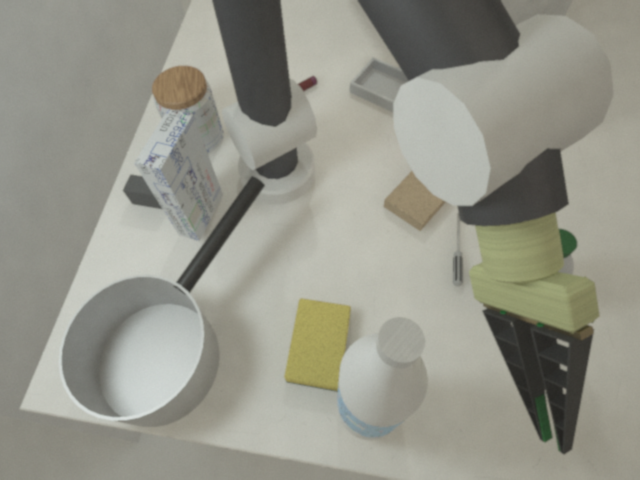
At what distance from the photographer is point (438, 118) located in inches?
11.36

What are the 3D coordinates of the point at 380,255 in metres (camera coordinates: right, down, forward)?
(0.087, 0.022, 0.660)

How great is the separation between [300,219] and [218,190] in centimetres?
13.6

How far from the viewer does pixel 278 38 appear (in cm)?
49.1

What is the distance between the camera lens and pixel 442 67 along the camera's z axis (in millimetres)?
284

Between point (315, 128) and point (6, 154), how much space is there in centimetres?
49.5

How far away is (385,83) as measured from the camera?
818 millimetres

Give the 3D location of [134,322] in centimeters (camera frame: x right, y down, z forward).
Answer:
(-25.9, 11.5, 61.3)

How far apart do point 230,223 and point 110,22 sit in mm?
656

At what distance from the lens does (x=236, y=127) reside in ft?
1.923

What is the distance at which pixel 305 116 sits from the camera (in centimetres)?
60.1

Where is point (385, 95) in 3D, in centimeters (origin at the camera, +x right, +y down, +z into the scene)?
(11.5, -25.5, 80.4)

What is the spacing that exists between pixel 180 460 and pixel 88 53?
1076 millimetres

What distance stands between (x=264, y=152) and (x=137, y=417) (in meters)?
0.353

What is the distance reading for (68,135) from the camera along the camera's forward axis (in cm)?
82.7

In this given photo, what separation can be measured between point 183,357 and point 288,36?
0.647 metres

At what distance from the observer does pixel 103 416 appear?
0.470m

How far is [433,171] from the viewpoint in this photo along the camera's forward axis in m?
0.325
